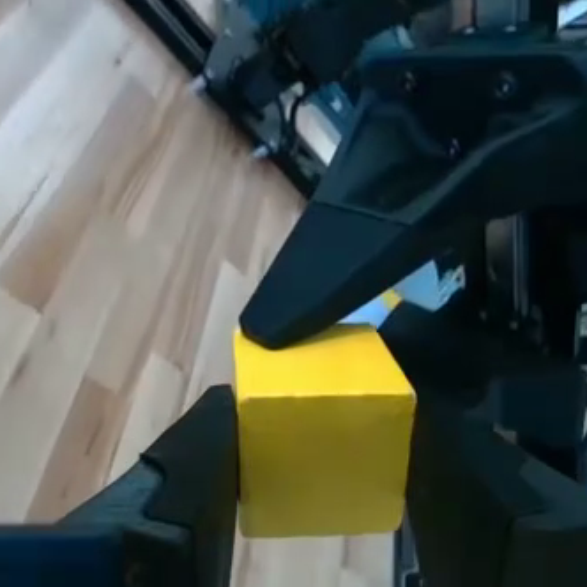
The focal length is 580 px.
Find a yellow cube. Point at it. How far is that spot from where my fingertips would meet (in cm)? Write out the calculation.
Where the fingertips would meet: at (320, 416), depth ≈ 11.0 cm
Yellow cube: at (320, 426), depth ≈ 9.4 cm
Forward = object depth - fingertip depth = 9.4 - 11.0 = -1.6 cm
Right of the fingertips ≈ -0.1 cm
Down from the fingertips ≈ -0.1 cm
Distance = √(forward² + right² + down²) = √((-1.6)² + (-0.1)² + (-0.1)²) = 1.6 cm
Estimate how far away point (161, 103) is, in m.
0.579
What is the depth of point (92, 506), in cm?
6.3
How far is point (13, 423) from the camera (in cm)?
34.4
